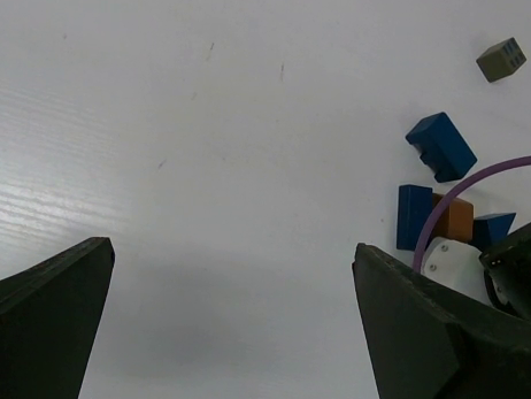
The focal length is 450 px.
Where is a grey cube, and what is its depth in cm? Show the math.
Pixel: (501, 60)
Opposite edges: (493, 46), (510, 75)
Size in the image = √((510 − 493)² + (75 − 46)²) = 34 px
Real size ≈ 3.4 cm
Depth = focal length × real size / size in the image = 450 × 3.4 / 34 = 45.0 cm
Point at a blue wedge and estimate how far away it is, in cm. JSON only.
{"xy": [491, 229], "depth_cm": 42.3}
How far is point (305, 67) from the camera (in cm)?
39.6
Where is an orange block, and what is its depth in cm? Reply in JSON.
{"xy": [454, 221], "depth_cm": 41.2}
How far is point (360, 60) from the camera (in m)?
0.418
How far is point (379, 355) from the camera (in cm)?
12.1
